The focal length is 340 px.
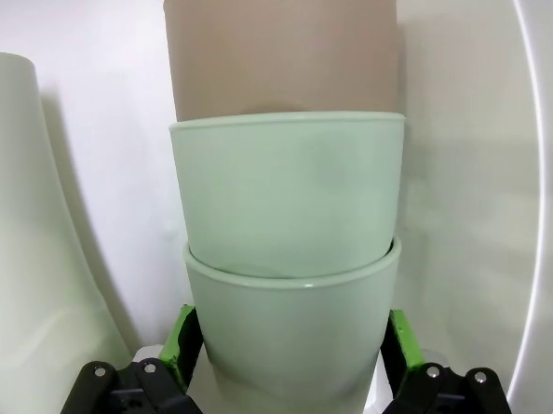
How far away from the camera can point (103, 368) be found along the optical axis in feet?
0.286

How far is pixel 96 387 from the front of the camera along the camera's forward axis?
0.079 m

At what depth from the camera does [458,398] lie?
0.081 m

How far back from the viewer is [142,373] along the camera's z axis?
0.090 m

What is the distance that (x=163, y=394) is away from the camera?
0.083 metres

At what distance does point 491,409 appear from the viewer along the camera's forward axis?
7.0 centimetres

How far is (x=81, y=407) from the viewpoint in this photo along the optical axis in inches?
2.83

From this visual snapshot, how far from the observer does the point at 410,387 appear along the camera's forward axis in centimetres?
8.5
